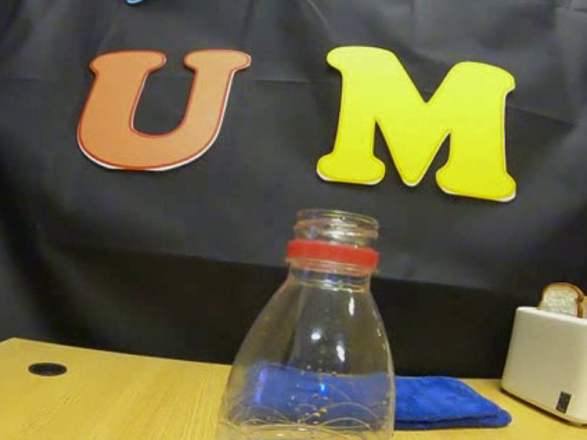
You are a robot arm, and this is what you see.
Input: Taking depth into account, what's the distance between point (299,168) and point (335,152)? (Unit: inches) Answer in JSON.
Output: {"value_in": 2.5}
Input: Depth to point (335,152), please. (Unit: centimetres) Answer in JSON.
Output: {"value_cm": 68.9}
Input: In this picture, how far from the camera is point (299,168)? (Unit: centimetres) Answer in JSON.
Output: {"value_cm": 68.4}
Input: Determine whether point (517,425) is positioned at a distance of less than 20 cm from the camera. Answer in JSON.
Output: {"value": false}
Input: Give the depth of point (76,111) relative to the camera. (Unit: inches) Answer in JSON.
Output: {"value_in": 27.9}
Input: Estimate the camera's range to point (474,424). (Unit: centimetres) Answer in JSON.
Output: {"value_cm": 42.9}
